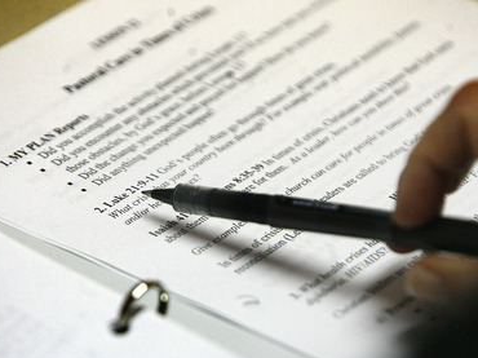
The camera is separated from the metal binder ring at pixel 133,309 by 33.8 cm.
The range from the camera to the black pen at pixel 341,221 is 33.4 cm.
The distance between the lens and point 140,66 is 42.3 cm.
